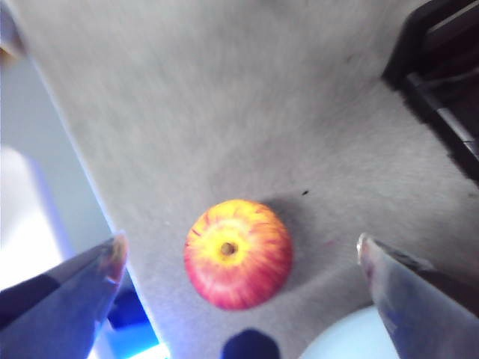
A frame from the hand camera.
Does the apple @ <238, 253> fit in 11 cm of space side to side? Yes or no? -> yes
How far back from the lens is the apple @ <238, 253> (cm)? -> roughly 20 cm
